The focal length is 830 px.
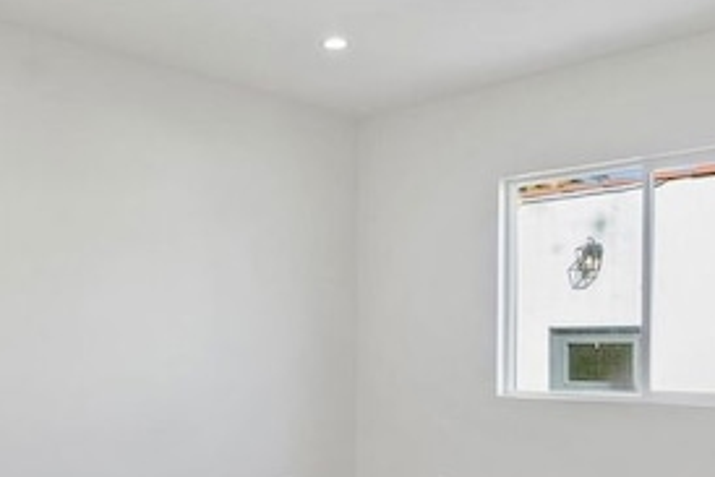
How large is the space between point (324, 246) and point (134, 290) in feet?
4.97

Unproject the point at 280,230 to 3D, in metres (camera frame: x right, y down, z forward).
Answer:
(-0.49, -0.04, 5.17)

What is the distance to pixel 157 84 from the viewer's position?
4.55 meters

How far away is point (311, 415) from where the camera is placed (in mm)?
5223

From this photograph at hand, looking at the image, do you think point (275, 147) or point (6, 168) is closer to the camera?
point (6, 168)

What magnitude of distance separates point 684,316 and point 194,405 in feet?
8.57

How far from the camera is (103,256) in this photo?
4.17m

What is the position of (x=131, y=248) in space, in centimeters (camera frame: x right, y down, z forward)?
(-120, 6, 431)

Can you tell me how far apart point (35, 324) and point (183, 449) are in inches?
44.4

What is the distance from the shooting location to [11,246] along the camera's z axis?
149 inches

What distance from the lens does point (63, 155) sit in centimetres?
406

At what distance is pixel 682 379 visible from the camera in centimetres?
435

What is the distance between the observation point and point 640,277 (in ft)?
15.0

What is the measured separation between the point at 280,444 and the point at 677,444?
87.0 inches

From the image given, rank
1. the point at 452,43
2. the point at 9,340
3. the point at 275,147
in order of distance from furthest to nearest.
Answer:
the point at 275,147, the point at 452,43, the point at 9,340

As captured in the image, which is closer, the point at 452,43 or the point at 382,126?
the point at 452,43

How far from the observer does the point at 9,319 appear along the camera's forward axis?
3.73m

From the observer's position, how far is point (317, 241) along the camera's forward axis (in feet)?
17.7

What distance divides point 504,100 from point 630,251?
1143 millimetres

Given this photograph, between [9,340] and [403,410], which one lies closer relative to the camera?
[9,340]

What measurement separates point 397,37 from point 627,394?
7.20 feet

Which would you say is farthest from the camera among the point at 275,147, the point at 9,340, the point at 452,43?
the point at 275,147

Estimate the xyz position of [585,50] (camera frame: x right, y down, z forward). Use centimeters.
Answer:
(115, -94, 461)
